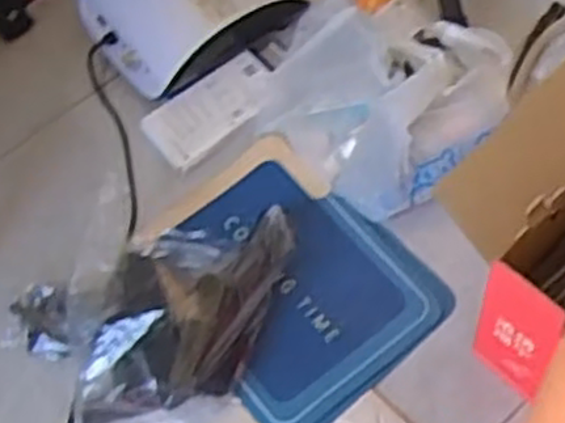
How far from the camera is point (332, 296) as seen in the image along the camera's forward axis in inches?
48.35

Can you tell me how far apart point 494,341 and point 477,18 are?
685mm

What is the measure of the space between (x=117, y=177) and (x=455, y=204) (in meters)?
0.51

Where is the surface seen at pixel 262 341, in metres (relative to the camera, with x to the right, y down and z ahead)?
(-0.026, 0.172, 1.219)

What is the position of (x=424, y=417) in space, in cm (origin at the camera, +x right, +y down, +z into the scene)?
(17.9, 26.1, 114.7)

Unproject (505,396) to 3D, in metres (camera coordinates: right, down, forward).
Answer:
(0.287, 0.239, 1.159)

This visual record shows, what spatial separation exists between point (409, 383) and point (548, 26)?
603 millimetres

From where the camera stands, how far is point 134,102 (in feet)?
4.59

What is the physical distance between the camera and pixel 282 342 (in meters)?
1.21

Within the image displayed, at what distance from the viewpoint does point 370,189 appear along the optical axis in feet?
4.15

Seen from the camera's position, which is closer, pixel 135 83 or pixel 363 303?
pixel 363 303

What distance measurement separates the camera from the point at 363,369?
1.17 metres

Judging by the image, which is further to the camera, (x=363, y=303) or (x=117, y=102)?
(x=117, y=102)

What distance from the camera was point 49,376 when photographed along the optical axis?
1.20 meters

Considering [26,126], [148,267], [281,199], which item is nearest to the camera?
[148,267]

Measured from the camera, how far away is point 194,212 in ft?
4.29

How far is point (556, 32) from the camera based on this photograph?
1.38 meters

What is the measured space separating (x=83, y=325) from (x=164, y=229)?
174 mm

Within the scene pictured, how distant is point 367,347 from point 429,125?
32.6 cm

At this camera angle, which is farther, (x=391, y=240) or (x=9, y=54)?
(x=9, y=54)

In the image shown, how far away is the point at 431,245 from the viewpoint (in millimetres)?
1245

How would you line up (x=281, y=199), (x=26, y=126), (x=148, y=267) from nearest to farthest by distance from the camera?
(x=148, y=267) < (x=281, y=199) < (x=26, y=126)

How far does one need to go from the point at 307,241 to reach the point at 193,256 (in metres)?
0.18
